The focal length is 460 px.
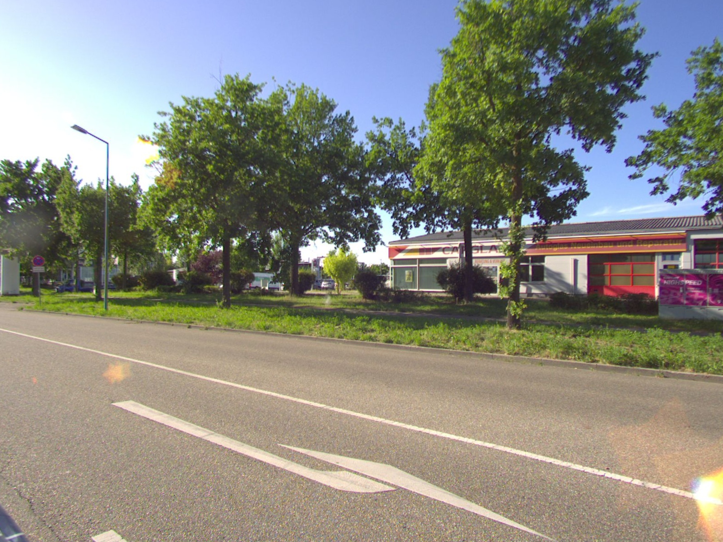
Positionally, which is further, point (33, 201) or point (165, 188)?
point (33, 201)

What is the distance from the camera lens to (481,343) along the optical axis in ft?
36.2

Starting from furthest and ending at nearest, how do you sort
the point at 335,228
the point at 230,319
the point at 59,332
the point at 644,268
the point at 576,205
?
the point at 644,268
the point at 335,228
the point at 576,205
the point at 230,319
the point at 59,332

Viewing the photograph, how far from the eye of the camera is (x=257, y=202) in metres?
20.6

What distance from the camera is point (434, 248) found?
35.1 metres

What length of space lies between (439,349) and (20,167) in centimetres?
3644

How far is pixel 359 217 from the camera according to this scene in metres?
31.8

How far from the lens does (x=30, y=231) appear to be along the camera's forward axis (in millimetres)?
36545

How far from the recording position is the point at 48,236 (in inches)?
1336

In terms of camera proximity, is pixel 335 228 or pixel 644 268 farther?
pixel 644 268

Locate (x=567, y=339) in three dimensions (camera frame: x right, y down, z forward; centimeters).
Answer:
(470, 153, 1067)

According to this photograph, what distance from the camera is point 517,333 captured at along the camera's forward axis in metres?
11.4

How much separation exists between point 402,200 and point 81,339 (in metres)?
13.8

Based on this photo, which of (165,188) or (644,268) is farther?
(644,268)

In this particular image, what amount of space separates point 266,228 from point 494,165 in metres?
9.00

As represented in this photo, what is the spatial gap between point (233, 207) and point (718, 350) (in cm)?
1366

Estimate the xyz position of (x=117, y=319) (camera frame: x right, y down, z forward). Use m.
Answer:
(-10.63, 2.04, 19.29)

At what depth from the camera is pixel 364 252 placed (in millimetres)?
29079

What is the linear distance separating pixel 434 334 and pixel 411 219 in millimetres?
10295

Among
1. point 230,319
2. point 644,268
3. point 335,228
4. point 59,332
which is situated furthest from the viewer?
point 644,268

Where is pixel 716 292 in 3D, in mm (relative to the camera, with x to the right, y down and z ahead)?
(11293, 682, 15096)

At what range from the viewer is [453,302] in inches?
905

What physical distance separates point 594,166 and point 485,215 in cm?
721
